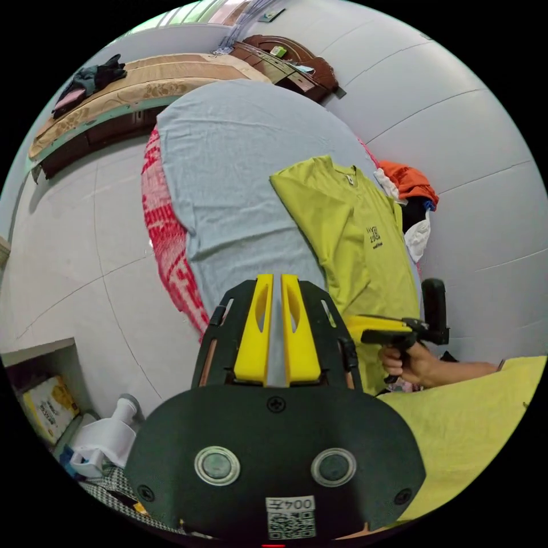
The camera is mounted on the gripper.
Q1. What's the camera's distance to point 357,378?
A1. The camera is 5.9 cm from point 357,378.

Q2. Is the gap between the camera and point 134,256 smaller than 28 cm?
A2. yep

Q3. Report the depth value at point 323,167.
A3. It's roughly 33.9 cm from the lens.

